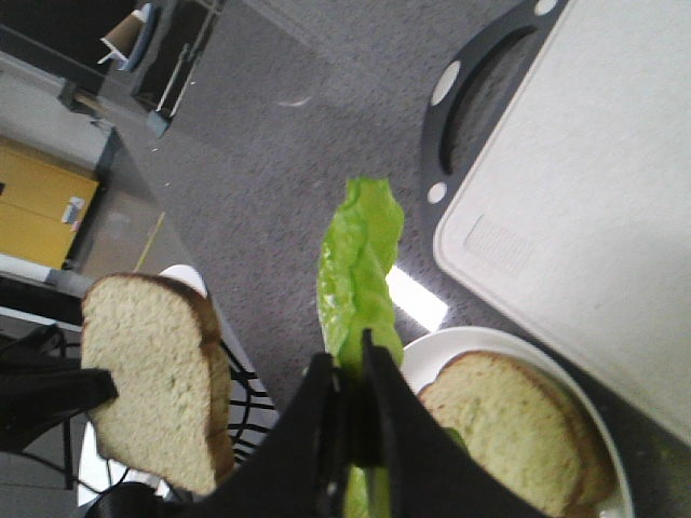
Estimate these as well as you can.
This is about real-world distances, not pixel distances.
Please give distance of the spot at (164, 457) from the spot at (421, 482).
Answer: roughly 0.320 meters
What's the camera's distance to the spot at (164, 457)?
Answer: 0.344 meters or so.
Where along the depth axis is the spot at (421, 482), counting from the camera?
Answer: Somewhere near 0.068 meters.
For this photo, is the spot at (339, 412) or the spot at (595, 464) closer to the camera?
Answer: Going with the spot at (339, 412).
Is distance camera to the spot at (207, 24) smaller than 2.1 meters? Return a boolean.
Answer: true
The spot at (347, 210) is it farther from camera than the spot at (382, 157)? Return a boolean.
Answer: false
